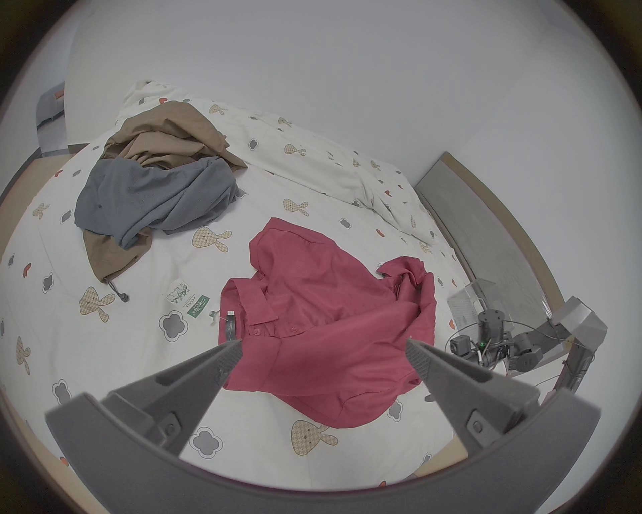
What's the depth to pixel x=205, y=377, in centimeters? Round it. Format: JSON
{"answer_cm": 5}
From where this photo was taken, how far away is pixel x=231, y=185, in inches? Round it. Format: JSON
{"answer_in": 14}
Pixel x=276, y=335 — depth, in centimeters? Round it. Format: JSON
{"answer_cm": 26}
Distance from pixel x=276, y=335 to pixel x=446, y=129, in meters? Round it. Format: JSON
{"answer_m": 1.56}
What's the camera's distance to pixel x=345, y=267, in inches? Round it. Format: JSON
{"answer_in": 14}
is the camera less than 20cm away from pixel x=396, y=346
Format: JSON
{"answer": false}
